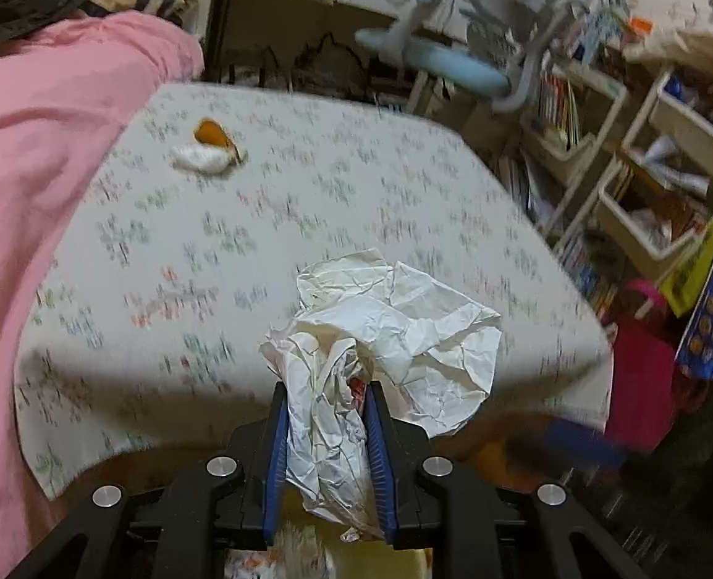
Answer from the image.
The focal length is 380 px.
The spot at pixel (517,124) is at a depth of 107 centimeters.
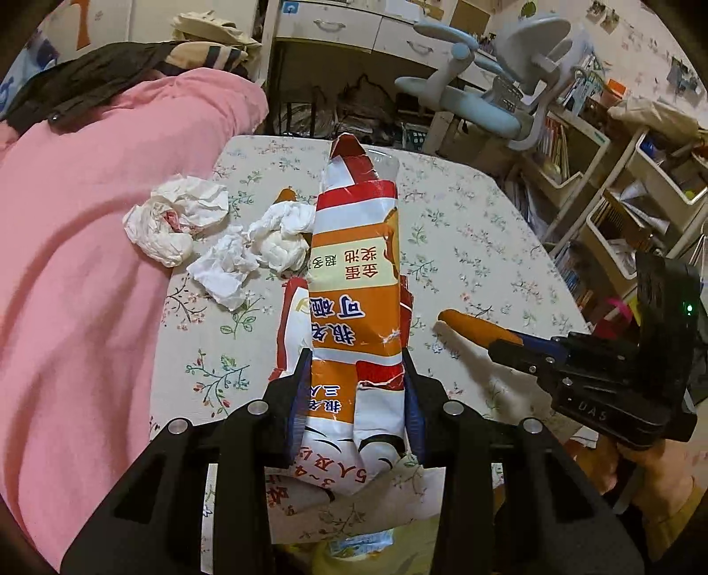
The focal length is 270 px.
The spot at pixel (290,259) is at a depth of 22 centimeters.
